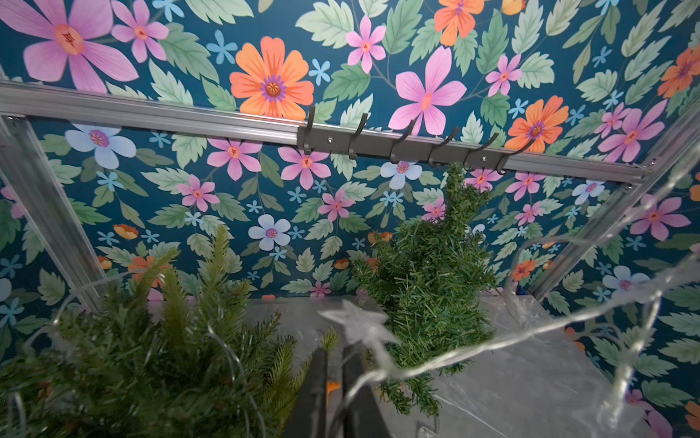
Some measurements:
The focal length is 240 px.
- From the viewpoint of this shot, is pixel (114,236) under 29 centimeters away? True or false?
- false
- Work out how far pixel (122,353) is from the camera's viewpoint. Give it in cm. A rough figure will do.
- 15 centimeters
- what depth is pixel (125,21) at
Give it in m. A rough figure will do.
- 0.30 meters
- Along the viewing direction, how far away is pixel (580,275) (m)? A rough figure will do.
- 0.70 meters
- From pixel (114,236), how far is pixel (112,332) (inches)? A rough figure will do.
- 17 inches
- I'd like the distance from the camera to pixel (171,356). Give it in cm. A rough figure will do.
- 17 centimeters
